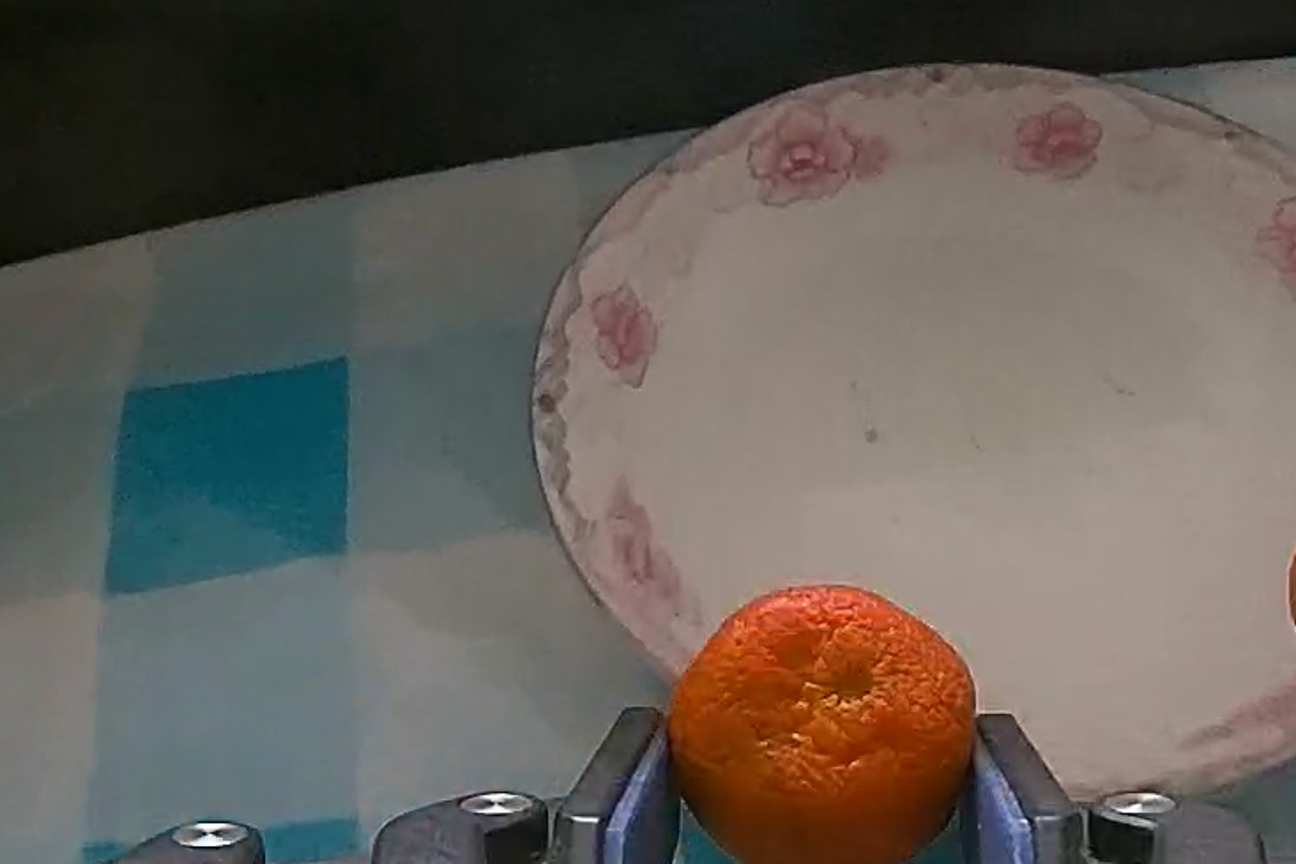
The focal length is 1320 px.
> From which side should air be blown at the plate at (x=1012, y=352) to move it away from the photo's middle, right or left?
left
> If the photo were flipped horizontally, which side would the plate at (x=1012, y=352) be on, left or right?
left
